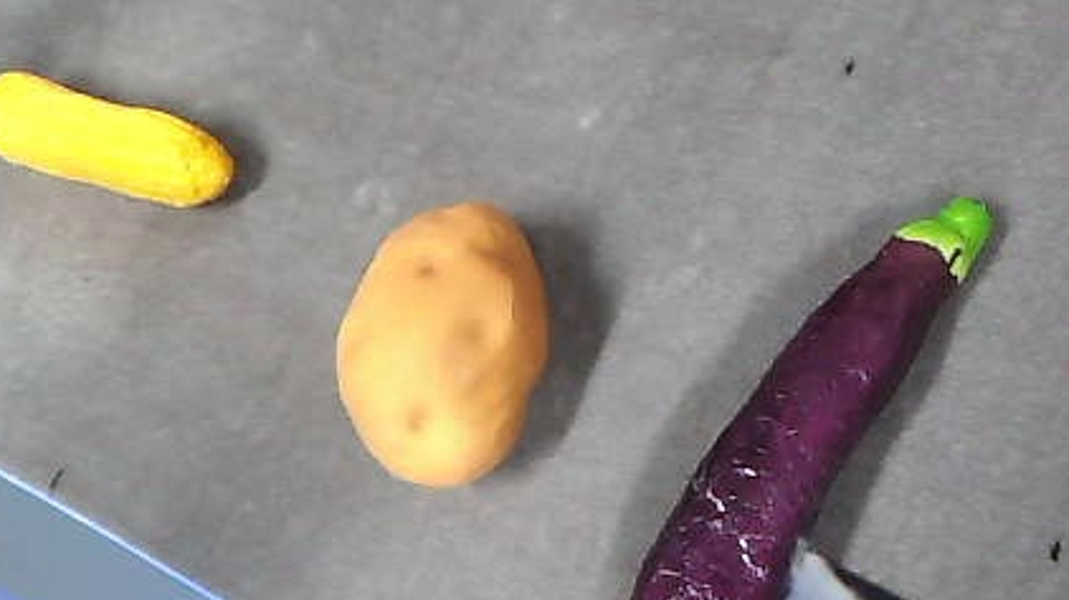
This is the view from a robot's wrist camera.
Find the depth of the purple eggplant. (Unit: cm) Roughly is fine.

It's about 31 cm away.

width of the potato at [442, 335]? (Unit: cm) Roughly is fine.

Somewhere near 7 cm.

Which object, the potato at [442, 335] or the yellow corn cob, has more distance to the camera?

The yellow corn cob, by depth.

